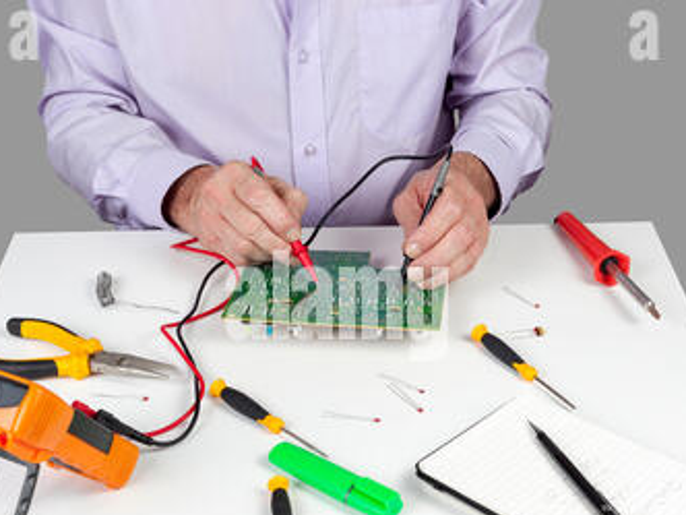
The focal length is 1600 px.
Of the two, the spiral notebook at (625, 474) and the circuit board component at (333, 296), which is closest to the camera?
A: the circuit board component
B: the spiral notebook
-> B
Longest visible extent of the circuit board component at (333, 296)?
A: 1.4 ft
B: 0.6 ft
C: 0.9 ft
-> B
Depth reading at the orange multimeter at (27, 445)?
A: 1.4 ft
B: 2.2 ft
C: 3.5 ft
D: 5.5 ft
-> C
